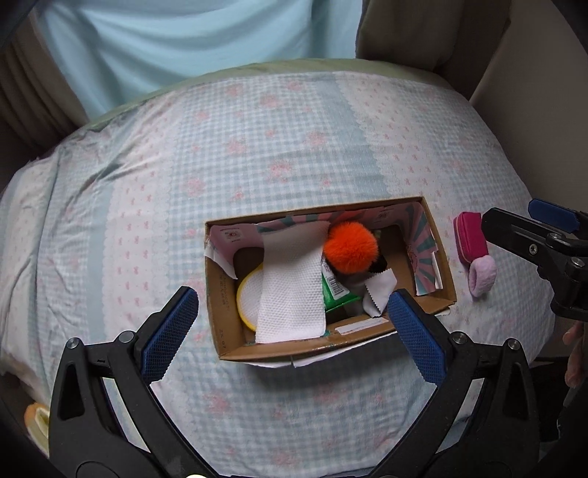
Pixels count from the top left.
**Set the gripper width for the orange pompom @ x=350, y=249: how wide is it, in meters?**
Something like 0.075m.

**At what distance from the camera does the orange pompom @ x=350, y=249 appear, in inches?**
11.1in or so.

